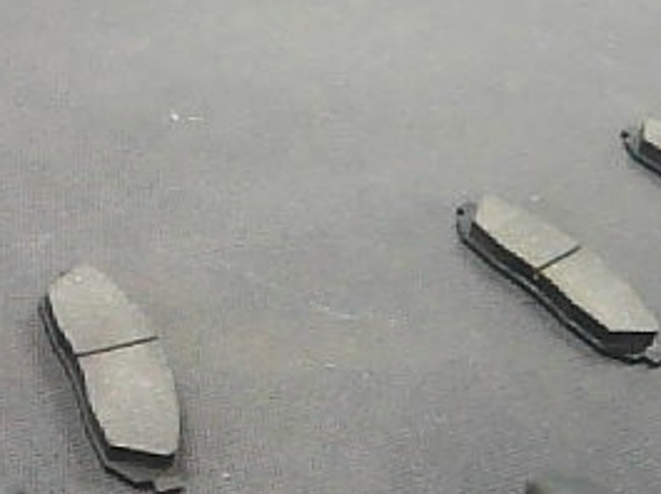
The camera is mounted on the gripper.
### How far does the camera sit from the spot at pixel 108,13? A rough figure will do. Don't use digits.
sixty-eight centimetres

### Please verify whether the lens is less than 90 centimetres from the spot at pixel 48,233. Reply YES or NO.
YES

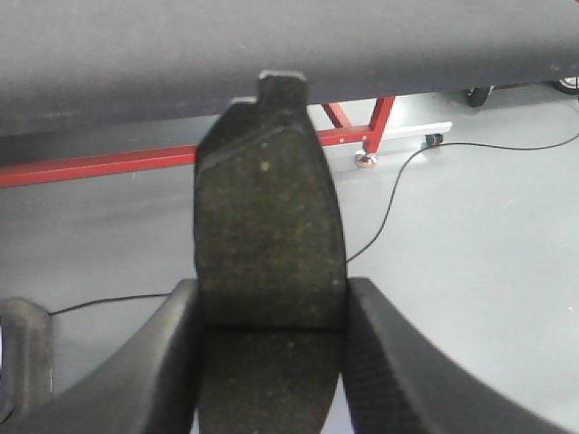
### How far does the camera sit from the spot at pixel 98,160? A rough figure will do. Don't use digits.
one hundred fifty-one centimetres

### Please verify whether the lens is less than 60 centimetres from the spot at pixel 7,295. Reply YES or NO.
NO

